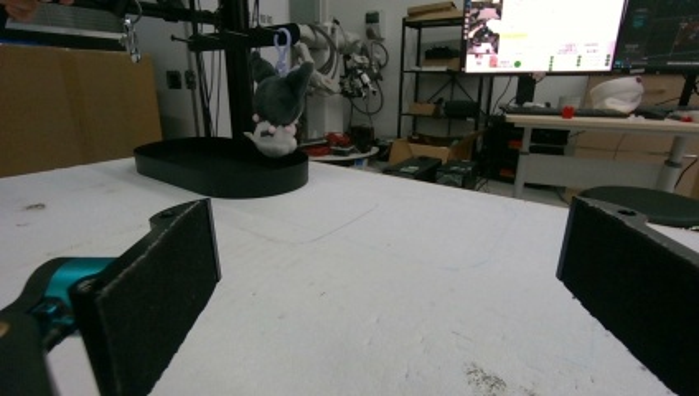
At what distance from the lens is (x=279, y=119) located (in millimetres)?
462

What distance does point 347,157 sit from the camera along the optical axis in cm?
296.1

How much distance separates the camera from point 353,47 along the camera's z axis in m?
3.146

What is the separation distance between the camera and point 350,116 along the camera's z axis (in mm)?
3644

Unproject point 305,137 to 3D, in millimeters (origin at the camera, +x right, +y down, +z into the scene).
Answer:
(-390, -533, 3217)

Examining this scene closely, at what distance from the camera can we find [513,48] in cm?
155.0

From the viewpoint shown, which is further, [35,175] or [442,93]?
[442,93]

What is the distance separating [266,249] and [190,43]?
42.9 cm

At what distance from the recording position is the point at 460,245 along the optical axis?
302 mm

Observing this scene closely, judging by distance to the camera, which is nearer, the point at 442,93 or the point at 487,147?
the point at 487,147

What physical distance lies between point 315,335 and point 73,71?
2018 mm

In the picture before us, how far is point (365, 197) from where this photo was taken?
1.389 ft

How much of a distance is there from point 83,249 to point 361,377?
10.09 inches

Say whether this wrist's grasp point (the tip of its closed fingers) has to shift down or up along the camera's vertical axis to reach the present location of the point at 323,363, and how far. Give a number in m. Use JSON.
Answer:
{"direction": "down", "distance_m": 0.076}

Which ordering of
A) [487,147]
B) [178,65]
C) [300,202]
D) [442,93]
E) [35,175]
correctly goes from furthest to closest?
[442,93]
[487,147]
[178,65]
[35,175]
[300,202]

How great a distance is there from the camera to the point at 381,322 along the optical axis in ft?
0.681

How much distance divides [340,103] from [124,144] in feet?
6.152

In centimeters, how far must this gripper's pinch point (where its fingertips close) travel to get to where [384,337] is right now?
10.9

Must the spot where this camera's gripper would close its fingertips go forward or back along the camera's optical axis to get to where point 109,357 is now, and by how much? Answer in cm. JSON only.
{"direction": "back", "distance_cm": 6.0}

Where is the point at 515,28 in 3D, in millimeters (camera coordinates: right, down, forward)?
(709, -720, 1522)

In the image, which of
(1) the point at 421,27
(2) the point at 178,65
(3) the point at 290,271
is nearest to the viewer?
(3) the point at 290,271

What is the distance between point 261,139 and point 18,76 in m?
1.681

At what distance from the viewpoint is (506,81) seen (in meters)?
2.908

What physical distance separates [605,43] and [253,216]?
165.6cm

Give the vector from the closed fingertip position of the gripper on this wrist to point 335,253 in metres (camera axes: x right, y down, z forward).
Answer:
(-0.020, 0.038, 0.176)

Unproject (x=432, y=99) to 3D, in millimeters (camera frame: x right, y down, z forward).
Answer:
(772, -903, 3317)

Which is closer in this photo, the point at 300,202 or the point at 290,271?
the point at 290,271
